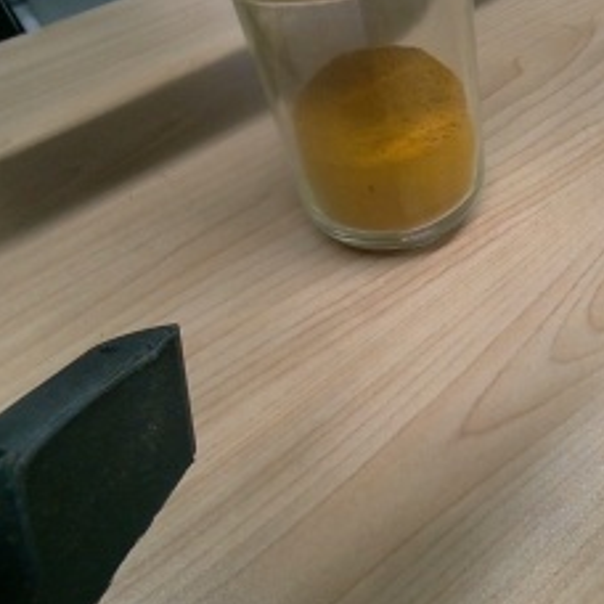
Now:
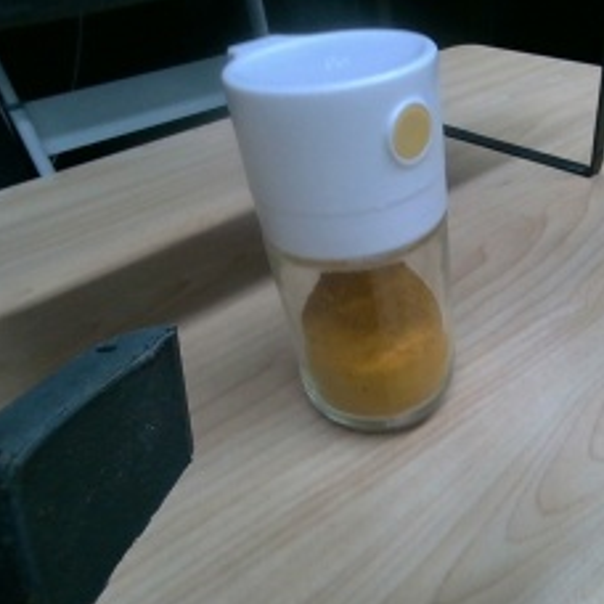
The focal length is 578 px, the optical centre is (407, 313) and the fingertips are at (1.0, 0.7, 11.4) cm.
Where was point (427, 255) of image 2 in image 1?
[450, 35]
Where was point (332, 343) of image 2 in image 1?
[329, 136]
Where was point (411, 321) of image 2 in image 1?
[428, 106]
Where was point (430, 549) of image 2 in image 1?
[457, 373]
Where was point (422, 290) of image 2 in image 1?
[442, 73]
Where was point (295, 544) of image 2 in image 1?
[296, 373]
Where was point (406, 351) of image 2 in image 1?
[421, 138]
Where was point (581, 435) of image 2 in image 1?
out of view
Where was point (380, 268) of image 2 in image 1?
[387, 53]
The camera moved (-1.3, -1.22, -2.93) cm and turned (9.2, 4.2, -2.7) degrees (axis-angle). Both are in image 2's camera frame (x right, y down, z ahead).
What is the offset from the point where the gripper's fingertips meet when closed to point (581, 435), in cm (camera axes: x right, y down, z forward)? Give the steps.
In image 1: out of view, so can't triangulate
Depth ≈ 27.8 cm
Right of the camera = (x - centre x) * depth / focal length = (581 - 407) * 27.8 / 578 = 8.4 cm
Down from the camera = (y - centre y) * depth / focal length = (435 - 313) * 27.8 / 578 = 5.9 cm
From the fingertips = (right, down, depth) - fingertips = (8.4, 5.9, 27.8) - (1.0, 0.7, 11.4) = (7.4, 5.2, 16.4) cm
If I closed now, would that point be between the fingertips? no
